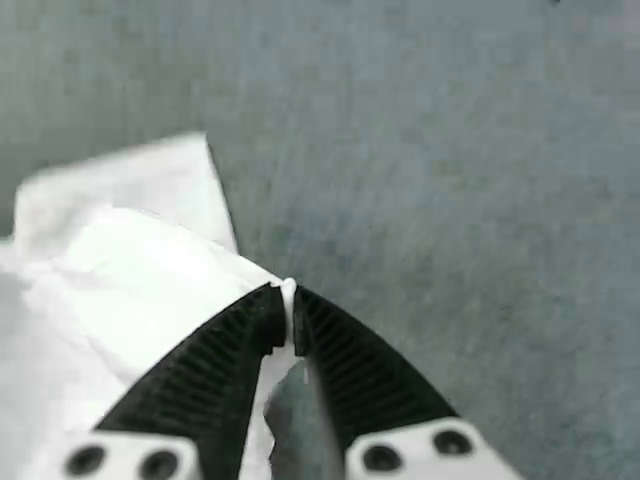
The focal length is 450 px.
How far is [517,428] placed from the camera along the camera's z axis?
285 millimetres

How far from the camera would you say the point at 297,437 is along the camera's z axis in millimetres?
262

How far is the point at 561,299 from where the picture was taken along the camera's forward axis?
1.015 feet

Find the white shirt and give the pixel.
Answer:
(130, 259)

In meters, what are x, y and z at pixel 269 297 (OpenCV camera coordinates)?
(-0.013, 0.018, 0.128)

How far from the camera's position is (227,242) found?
27.9 centimetres

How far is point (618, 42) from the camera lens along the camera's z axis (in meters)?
0.368

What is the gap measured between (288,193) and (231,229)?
1.73 inches

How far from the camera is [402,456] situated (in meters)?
0.074

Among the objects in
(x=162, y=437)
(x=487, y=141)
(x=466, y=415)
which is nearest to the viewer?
(x=162, y=437)

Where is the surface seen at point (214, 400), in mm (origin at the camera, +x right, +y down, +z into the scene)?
(-20, 33, 90)

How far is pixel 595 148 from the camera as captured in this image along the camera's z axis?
0.342 meters

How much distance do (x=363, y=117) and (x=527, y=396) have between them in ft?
0.696

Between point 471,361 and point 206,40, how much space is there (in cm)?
27.5

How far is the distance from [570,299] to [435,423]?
27.5cm

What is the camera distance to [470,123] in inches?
12.94

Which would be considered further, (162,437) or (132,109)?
(132,109)
